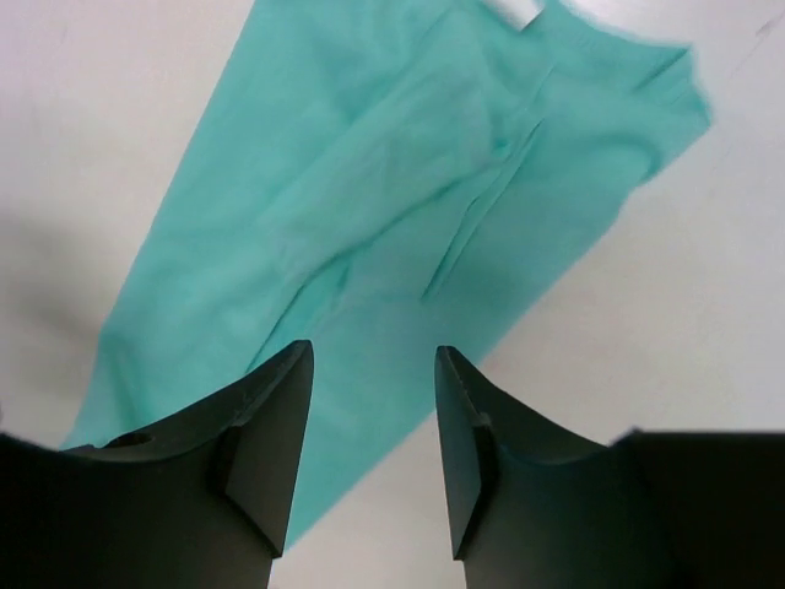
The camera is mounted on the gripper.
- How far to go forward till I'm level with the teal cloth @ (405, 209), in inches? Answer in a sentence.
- Only counting the approach direction, the teal cloth @ (405, 209) is forward of the fingertip plane by 5.6 in.
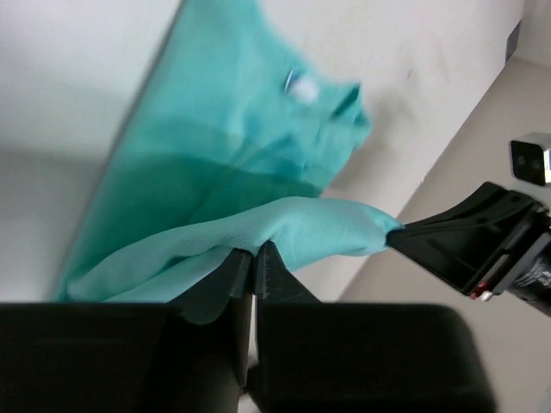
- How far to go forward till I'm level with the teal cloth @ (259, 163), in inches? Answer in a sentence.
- Only counting the approach direction, the teal cloth @ (259, 163) is forward of the fingertip plane by 4.4 in.
